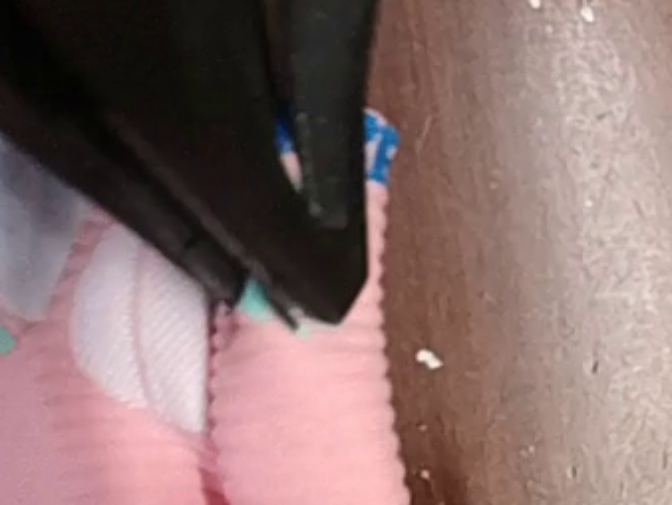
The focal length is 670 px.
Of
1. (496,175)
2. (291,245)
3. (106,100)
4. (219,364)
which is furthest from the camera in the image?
(496,175)

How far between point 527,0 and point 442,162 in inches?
1.81

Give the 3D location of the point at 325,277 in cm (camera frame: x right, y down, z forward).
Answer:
(-0.2, 0.4, 10.5)

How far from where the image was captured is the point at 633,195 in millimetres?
137

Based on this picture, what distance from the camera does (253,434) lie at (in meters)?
0.115

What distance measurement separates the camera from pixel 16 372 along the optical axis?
130 millimetres

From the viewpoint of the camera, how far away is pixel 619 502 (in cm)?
12.7

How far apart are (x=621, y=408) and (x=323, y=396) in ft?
0.213

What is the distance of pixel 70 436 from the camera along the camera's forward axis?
0.128 m

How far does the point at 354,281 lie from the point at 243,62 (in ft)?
0.166

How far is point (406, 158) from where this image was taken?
14.1 cm

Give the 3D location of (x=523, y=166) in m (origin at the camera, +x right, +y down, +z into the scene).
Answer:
(0.040, -0.019, 0.139)

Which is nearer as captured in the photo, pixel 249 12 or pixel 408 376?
pixel 249 12

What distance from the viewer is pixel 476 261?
13.7 cm

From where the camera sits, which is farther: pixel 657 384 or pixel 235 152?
pixel 657 384

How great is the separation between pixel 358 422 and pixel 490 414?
1.32 inches

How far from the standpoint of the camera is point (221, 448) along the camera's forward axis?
4.71 inches

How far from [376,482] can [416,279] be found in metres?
0.044

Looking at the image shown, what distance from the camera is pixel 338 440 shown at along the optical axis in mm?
111

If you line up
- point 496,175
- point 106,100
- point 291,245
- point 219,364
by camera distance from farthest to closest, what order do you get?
point 496,175
point 219,364
point 291,245
point 106,100

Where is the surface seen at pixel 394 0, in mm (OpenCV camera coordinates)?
(13, -58, 147)

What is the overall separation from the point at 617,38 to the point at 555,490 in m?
0.104

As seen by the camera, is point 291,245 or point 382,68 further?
point 382,68
